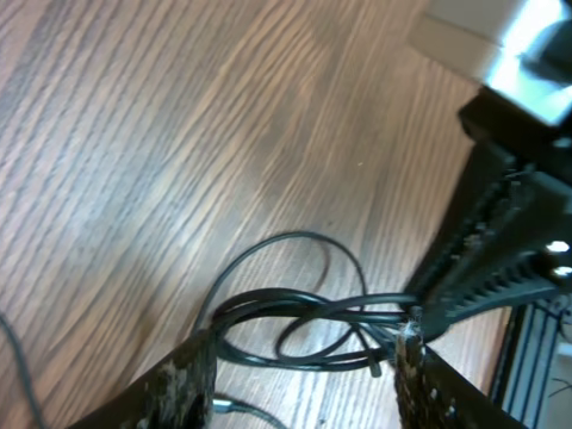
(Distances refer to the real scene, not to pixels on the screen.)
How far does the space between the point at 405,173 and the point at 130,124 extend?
9.41 inches

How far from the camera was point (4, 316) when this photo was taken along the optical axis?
0.24m

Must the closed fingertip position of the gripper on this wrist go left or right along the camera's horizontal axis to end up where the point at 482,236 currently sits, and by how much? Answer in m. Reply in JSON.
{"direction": "right", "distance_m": 0.068}

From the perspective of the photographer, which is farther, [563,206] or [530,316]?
[530,316]

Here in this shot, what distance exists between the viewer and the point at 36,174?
0.25 metres

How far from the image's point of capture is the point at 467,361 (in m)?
0.37

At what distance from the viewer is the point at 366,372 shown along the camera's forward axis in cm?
32.5

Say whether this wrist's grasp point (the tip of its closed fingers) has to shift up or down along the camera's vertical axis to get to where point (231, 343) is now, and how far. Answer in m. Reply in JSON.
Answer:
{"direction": "down", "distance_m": 0.060}

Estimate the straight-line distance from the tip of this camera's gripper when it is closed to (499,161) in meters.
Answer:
0.10

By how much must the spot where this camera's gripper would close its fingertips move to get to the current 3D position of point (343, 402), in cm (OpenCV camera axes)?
(4.2, 12.0, 21.9)

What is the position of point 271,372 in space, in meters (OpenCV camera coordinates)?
(-0.011, 0.120, 0.295)

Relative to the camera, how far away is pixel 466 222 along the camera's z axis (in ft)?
0.48

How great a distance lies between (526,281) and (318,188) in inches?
7.73

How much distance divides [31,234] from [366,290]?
24.8 cm

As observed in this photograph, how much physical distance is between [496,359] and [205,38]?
15.91 inches

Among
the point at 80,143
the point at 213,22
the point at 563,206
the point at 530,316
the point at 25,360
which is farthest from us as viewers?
the point at 530,316

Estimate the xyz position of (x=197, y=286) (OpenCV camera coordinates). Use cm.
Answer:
(-6.3, 5.2, 28.2)

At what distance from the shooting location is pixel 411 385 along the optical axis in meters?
0.08

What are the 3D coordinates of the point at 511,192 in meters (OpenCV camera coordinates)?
(0.083, -0.008, 0.136)

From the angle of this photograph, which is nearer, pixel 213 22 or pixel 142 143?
pixel 142 143

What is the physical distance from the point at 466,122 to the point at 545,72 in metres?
0.07

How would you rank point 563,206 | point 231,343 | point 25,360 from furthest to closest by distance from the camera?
1. point 231,343
2. point 25,360
3. point 563,206

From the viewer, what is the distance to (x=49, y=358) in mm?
246

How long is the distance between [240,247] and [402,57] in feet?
0.81

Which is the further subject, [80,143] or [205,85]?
[205,85]

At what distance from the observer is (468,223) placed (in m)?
0.14

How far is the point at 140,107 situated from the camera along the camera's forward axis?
28.1 cm
